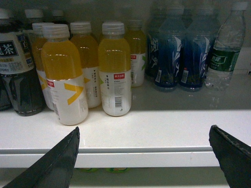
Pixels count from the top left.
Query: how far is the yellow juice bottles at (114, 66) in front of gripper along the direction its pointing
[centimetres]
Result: 20.7
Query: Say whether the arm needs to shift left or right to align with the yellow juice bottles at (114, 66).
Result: left
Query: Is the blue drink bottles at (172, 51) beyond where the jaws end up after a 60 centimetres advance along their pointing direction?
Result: nope
